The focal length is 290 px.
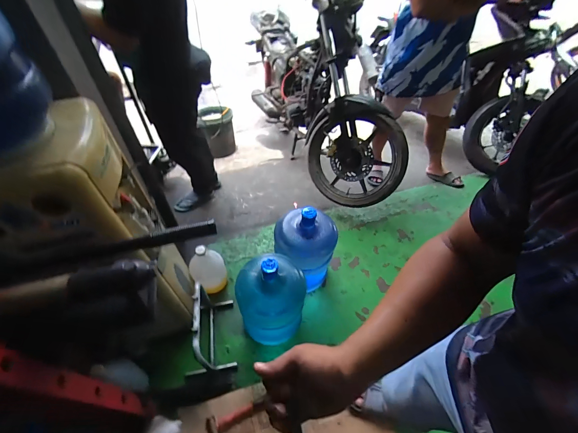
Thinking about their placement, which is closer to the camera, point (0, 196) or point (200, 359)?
point (0, 196)

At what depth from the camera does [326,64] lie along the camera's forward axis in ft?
4.622

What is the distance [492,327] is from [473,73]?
74.13 inches

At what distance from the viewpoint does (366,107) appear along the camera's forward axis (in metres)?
1.405

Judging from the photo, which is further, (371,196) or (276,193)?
(276,193)

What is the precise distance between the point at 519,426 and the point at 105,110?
1.214 metres

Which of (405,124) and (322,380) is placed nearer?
(322,380)

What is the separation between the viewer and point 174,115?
1293 mm

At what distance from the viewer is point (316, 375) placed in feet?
1.192

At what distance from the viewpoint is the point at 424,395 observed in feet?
1.943

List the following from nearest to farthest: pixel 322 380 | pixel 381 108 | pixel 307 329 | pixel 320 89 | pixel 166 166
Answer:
pixel 322 380, pixel 307 329, pixel 381 108, pixel 320 89, pixel 166 166

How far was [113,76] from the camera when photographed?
1.398 metres

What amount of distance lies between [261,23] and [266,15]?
0.081 meters

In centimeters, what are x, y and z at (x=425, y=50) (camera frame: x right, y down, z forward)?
(61.5, -74.9, 129.2)

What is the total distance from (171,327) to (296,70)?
1506 millimetres

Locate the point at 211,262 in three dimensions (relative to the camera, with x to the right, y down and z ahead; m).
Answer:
(-0.330, 0.197, 1.230)

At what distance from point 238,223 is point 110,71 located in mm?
977

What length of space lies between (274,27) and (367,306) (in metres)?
1.838

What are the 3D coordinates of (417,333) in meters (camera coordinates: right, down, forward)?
(0.171, 0.156, 0.381)

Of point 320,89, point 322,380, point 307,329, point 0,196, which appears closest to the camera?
point 322,380

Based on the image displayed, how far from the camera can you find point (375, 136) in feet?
4.771

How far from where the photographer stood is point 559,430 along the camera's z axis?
242 mm

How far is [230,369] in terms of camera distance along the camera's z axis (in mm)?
1146
